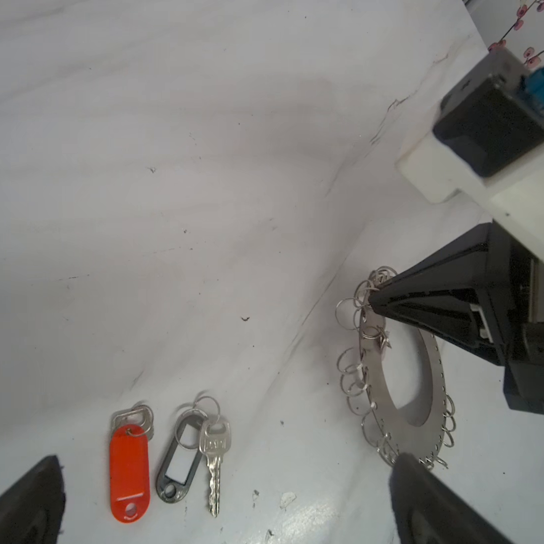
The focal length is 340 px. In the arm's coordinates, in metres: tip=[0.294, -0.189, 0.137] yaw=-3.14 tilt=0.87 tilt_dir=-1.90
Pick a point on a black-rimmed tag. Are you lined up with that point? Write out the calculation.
Black-rimmed tag: pixel (179, 470)
Going straight down, the gripper lands at: (151, 442)
Gap right in the picture ≈ 0.018 m
Gap up in the picture ≈ -0.016 m
Picture right, in the arm's axes = (cos(yaw), sin(yaw)) = (cos(-3.14), sin(-3.14)) = (-1.000, -0.002)
Picture up, in the arm's axes = (-sin(yaw), cos(yaw)) = (0.002, -1.000)
Move = gap right × picture right + gap up × picture up = 0.018 × (-1.000, -0.002) + (-0.016) × (0.002, -1.000) = (-0.018, 0.016) m
Goal = tip + move = (0.294, -0.189) + (-0.018, 0.016) = (0.276, -0.173) m
Length of the move = √((-0.018)² + 0.016²) = 0.024 m
Lined up (within 0.02 m)? 0.024 ≥ 0.02, so no
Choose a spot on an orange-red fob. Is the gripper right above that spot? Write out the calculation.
Orange-red fob: pixel (129, 477)
Going straight down, the gripper lands at: (151, 442)
Gap right in the picture ≈ -0.012 m
Gap up in the picture ≈ -0.017 m
Picture right, in the arm's axes = (cos(yaw), sin(yaw)) = (cos(-3.14), sin(-3.14)) = (-1.000, -0.002)
Picture up, in the arm's axes = (-sin(yaw), cos(yaw)) = (0.002, -1.000)
Move = gap right × picture right + gap up × picture up = -0.012 × (-1.000, -0.002) + (-0.017) × (0.002, -1.000) = (0.012, 0.017) m
Goal = tip + move = (0.294, -0.189) + (0.012, 0.017) = (0.306, -0.172) m
Length of the move = √(0.012² + 0.017²) = 0.021 m
Lined up (within 0.02 m)? 0.021 ≥ 0.02, so no
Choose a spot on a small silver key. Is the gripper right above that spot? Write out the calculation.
Small silver key: pixel (214, 460)
Going straight down, the gripper lands at: (151, 442)
Gap right in the picture ≈ 0.041 m
Gap up in the picture ≈ -0.011 m
Picture right, in the arm's axes = (cos(yaw), sin(yaw)) = (cos(-3.14), sin(-3.14)) = (-1.000, -0.002)
Picture up, in the arm's axes = (-sin(yaw), cos(yaw)) = (0.002, -1.000)
Move = gap right × picture right + gap up × picture up = 0.041 × (-1.000, -0.002) + (-0.011) × (0.002, -1.000) = (-0.041, 0.011) m
Goal = tip + move = (0.294, -0.189) + (-0.041, 0.011) = (0.253, -0.178) m
Length of the move = √((-0.041)² + 0.011²) = 0.042 m
Lined up (within 0.02 m)? 0.042 ≥ 0.02, so no
